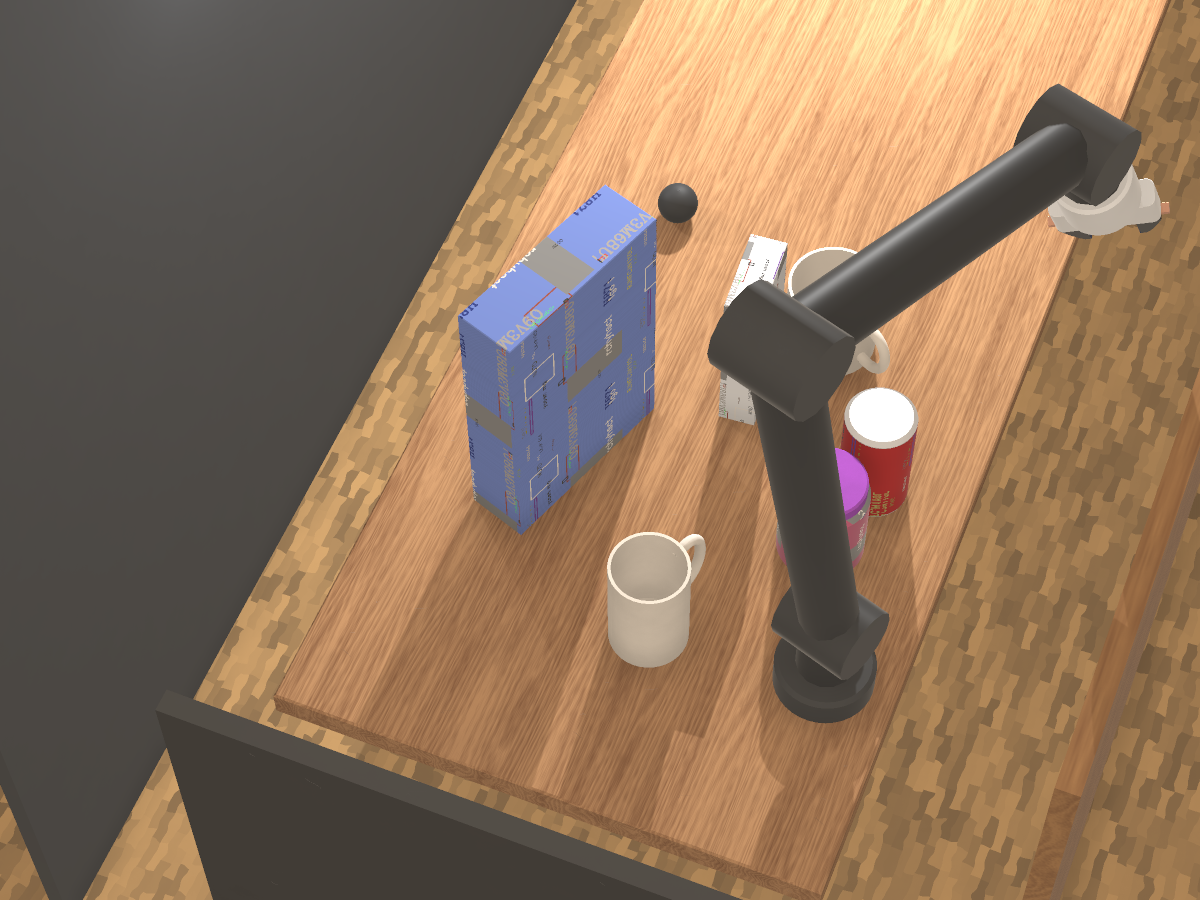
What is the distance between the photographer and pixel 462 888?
2.227 m

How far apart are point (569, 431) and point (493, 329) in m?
0.206

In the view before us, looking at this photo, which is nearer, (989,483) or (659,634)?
(659,634)

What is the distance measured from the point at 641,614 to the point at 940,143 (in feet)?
2.247

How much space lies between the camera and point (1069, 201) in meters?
2.232

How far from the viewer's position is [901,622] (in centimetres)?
246.0

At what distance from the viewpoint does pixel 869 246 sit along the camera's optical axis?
1958mm

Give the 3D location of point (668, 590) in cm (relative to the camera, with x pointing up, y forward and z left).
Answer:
(-12.6, 245.0, -6.1)

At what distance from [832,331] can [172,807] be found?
1587 millimetres

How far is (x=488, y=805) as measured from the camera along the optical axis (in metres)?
3.197

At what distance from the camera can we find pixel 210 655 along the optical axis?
3289 millimetres

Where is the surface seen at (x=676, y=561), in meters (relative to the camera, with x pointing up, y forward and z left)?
(-0.098, 2.398, -0.067)

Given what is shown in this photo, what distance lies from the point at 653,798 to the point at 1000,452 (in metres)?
1.230

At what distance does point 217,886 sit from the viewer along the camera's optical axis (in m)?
2.447

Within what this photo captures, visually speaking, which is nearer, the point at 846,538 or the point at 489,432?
the point at 846,538

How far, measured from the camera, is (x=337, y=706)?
7.930ft

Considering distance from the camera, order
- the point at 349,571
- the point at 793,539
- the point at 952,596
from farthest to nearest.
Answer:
the point at 952,596 → the point at 349,571 → the point at 793,539
